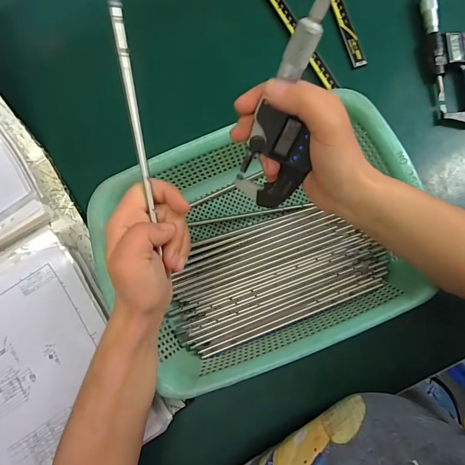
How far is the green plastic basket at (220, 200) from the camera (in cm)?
34.9
